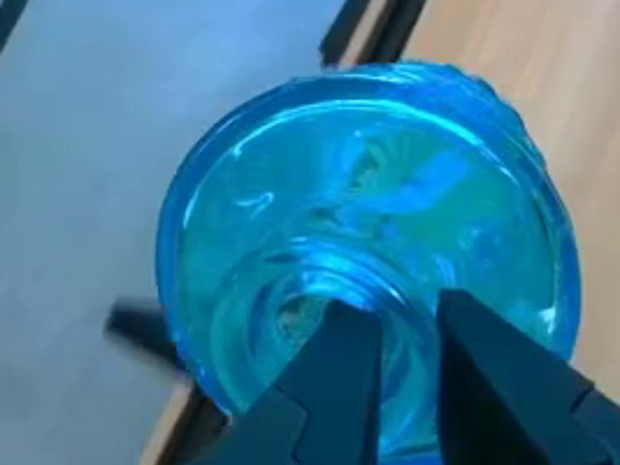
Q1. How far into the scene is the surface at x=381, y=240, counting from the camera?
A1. roughly 11.3 centimeters

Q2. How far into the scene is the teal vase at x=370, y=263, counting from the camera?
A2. roughly 10.7 centimeters

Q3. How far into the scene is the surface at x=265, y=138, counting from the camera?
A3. roughly 11.7 centimeters

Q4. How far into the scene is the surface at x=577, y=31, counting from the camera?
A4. roughly 34.2 centimeters

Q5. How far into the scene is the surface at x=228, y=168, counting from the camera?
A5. roughly 11.8 centimeters

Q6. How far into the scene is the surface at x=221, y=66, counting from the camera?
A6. roughly 142.7 centimeters

